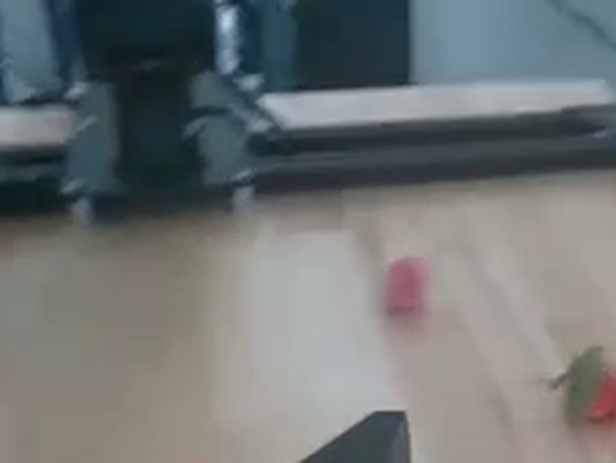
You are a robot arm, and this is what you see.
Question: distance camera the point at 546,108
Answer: approximately 76.6 centimetres

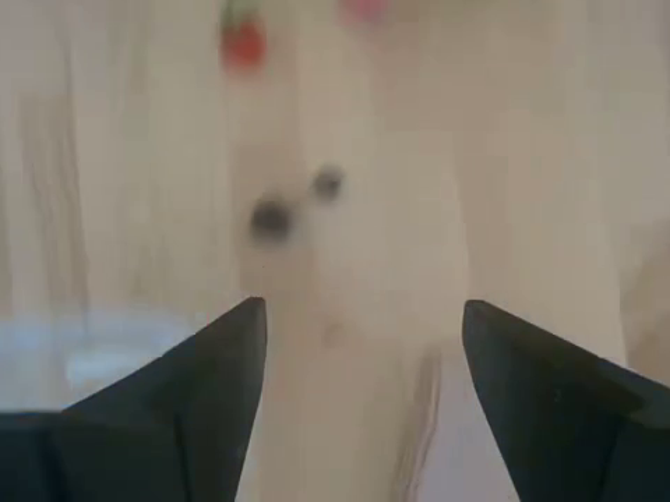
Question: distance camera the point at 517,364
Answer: approximately 8.2 centimetres

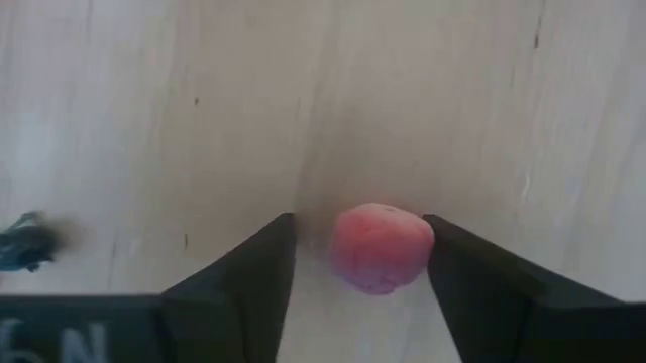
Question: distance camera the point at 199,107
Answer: approximately 10.1 centimetres

